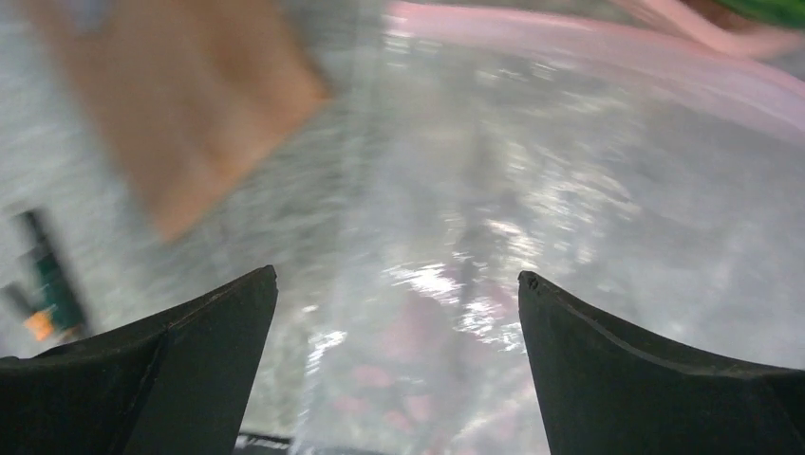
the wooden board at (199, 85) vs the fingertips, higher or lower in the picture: higher
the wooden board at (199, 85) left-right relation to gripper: left
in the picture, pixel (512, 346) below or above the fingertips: below
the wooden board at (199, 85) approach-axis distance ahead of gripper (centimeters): 19.5
